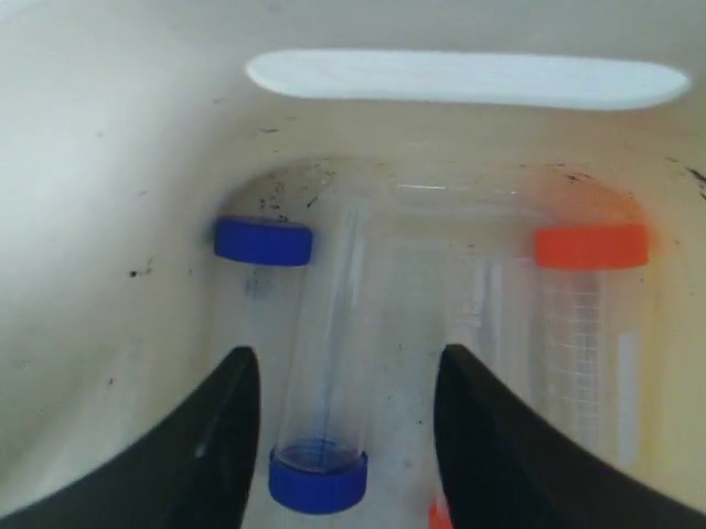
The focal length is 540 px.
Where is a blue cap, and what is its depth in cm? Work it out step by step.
Position in the image: (256, 241)
Edge pixels: (261, 265), (265, 219)
Size in the image = √((265 - 261)² + (265 - 219)²) = 46 px
Physical size ≈ 1.6 cm
Distance from the camera = focal length × physical size / size in the image = 540 × 1.6 / 46 = 18.8 cm
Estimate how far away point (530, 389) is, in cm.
18.2
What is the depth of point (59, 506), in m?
0.064
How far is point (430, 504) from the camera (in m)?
0.184
